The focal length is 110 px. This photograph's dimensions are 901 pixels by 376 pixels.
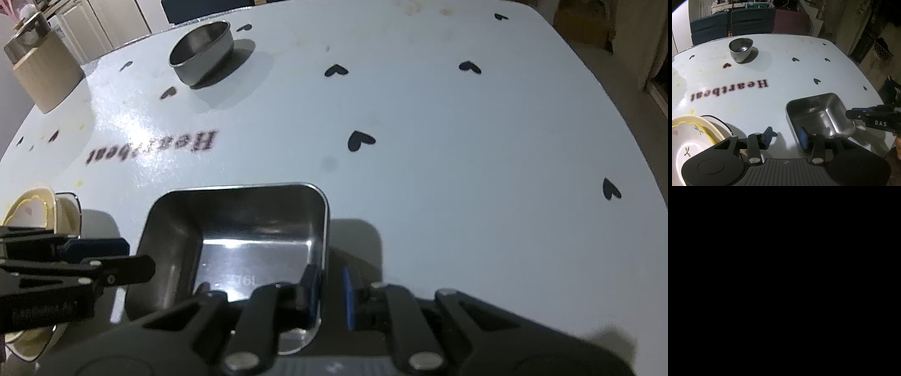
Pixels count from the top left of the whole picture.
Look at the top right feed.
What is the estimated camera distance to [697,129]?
4.78 inches

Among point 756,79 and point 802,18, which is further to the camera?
point 802,18

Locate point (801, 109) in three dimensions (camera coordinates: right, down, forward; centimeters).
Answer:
(2.8, 1.0, 20.1)

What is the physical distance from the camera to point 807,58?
37.8 cm

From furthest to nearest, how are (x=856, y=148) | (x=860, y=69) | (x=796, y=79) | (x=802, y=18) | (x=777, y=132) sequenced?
(x=860, y=69) > (x=802, y=18) > (x=796, y=79) > (x=777, y=132) > (x=856, y=148)

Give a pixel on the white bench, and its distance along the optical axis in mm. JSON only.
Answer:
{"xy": [781, 74], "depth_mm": 296}

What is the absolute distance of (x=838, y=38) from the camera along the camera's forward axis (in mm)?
2199

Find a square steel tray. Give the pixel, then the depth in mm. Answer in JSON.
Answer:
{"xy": [821, 119], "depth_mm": 212}

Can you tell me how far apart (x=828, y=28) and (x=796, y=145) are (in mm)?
2949

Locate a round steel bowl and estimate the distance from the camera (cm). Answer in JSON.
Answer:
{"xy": [740, 49], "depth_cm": 32.0}

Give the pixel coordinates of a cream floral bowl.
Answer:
(689, 137)

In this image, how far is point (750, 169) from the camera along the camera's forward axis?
5.0cm

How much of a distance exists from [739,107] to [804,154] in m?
0.167

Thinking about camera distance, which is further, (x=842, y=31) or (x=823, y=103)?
(x=842, y=31)

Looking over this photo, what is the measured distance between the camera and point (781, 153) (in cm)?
18.5

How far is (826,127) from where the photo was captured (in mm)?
203

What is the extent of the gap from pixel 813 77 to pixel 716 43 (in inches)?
17.32

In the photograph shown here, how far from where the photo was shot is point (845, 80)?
361 millimetres

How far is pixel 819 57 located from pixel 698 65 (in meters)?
0.472

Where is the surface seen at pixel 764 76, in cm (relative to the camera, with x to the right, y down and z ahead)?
(-6.0, -7.5, 28.0)

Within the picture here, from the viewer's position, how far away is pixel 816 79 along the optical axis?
0.317 metres
